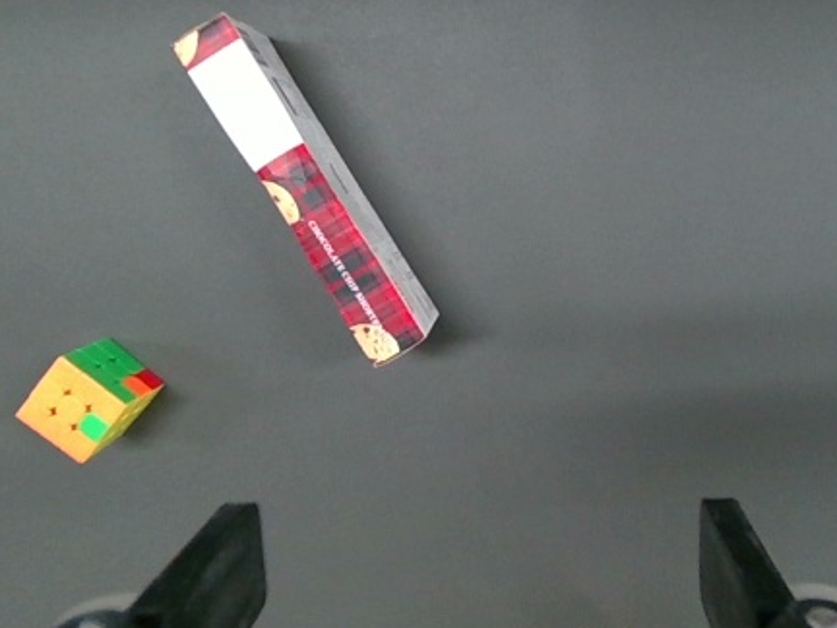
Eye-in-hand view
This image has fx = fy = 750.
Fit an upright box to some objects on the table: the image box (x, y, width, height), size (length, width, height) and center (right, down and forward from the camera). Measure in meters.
- red plaid cookie box: [174, 14, 264, 350], [0.233, 0.050, 0.087], [-0.062, -0.085, 0.516] m
- yellow puzzle cube: [16, 339, 149, 124], [0.066, 0.065, 0.054], [-0.229, 0.059, 0.592] m

